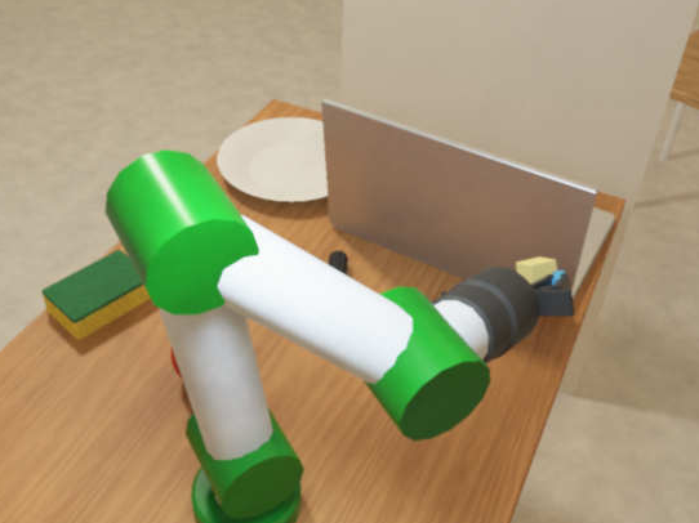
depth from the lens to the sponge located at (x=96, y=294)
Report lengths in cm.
103.0
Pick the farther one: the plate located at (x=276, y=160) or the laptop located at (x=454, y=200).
plate
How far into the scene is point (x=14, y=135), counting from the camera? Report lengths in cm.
273.4
